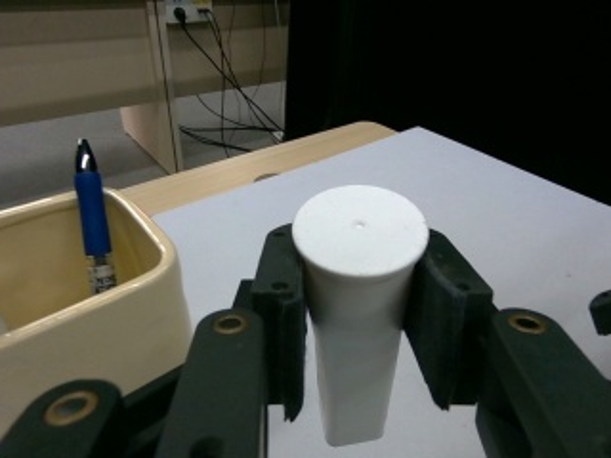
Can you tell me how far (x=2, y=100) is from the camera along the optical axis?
51.74 inches

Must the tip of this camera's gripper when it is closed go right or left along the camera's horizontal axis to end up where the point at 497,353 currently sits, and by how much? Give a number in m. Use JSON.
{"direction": "right", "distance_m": 0.018}

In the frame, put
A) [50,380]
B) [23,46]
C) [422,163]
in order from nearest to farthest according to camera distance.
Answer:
[50,380]
[422,163]
[23,46]

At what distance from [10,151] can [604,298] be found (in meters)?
2.355

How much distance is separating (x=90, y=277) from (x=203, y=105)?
2056mm

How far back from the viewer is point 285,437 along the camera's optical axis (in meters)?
0.224

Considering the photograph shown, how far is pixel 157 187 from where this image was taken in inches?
18.35

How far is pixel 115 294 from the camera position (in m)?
0.150

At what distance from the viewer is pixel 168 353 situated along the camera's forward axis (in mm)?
182

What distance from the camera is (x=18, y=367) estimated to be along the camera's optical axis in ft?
0.448

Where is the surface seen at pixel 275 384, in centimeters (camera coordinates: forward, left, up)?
(7.8, 0.6, -2.9)

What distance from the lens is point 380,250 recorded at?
0.276ft

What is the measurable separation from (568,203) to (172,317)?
1.467ft

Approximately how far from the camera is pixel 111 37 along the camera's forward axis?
4.606 ft

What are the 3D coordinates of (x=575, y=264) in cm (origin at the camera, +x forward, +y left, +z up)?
(36.0, -24.1, -3.1)

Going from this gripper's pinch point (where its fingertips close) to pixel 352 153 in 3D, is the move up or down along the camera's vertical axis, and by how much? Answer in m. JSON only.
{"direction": "up", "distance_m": 0.102}

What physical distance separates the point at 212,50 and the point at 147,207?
1379 millimetres

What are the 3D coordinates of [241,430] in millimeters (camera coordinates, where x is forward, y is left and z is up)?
(49, 7, -24)

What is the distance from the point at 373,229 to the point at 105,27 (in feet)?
5.247

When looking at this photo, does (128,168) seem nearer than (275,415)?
No

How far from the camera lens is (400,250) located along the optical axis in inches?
3.31

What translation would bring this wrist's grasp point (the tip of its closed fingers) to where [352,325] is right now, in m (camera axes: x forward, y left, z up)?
(-0.022, 0.003, -0.014)

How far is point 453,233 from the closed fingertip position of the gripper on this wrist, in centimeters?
30.3

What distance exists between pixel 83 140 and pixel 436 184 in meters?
0.371

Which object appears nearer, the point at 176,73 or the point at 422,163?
the point at 422,163

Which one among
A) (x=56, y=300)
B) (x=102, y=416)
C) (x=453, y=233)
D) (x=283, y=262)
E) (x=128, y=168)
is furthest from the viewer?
(x=128, y=168)

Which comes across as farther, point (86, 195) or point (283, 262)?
point (86, 195)
